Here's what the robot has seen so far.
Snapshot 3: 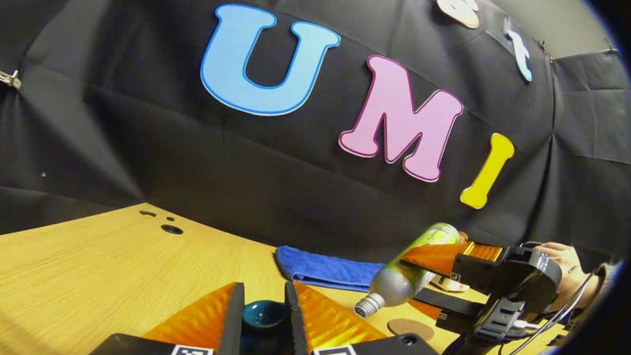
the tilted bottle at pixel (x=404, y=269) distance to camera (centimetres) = 27.3
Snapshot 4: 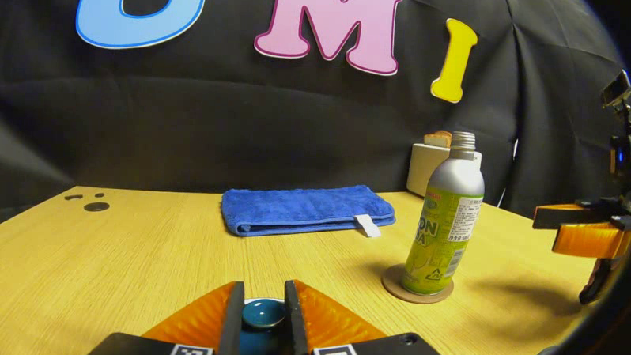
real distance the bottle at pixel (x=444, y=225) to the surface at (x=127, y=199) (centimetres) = 55.3
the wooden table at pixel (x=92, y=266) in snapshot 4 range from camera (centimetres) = 18.6
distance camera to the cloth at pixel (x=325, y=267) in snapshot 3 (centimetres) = 56.1
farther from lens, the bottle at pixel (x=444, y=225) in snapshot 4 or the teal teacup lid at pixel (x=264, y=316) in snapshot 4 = bottle
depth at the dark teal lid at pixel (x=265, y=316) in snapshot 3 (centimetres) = 11.6
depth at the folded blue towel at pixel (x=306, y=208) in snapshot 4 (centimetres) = 44.5
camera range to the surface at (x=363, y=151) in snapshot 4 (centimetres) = 64.2
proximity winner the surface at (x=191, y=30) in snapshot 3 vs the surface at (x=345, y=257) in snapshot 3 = surface at (x=191, y=30) in snapshot 3
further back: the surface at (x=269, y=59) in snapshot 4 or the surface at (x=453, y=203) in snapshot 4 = surface at (x=269, y=59) in snapshot 4
